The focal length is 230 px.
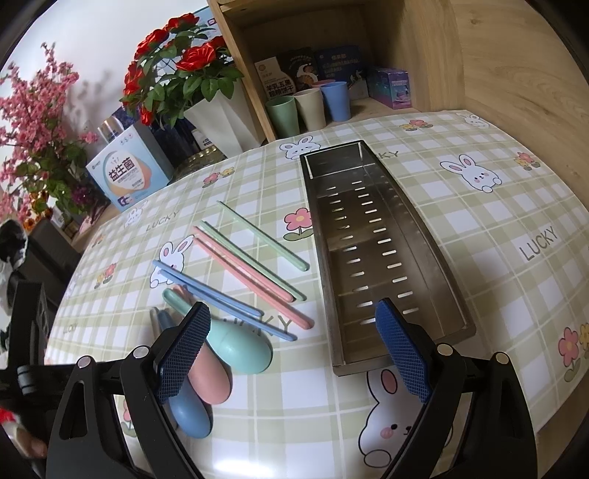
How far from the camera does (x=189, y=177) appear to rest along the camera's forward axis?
1.702ft

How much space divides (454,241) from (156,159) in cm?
74.4

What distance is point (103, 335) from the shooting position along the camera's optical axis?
0.823 feet

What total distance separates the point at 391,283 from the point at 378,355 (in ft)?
0.215

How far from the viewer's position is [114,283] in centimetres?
33.1

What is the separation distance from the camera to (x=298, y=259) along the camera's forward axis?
0.239 metres

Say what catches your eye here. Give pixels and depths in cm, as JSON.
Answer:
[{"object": "white flower vase", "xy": [224, 121], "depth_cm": 45.2}, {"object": "slotted steel tray", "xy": [372, 236], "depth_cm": 22.9}, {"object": "long perforated stainless-steel tray", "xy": [386, 258], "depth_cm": 20.6}, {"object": "green-plaid bunny tablecloth", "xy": [479, 220], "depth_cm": 19.2}]

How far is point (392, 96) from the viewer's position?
0.486 meters

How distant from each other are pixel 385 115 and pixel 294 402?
0.636 meters

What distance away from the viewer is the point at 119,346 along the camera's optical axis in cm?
22.8

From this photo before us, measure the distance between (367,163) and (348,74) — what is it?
1.797 feet

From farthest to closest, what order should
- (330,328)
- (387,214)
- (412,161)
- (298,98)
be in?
(298,98) → (412,161) → (387,214) → (330,328)

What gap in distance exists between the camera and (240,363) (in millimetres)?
166

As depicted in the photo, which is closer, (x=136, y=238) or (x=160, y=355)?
(x=160, y=355)

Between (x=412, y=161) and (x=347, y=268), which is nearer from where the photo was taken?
(x=347, y=268)

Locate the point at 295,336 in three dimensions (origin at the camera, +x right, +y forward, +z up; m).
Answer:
(0.005, 0.184, -0.078)

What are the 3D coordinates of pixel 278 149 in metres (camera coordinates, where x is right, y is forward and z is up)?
(-0.026, 0.450, 0.201)

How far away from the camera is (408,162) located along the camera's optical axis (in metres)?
0.297
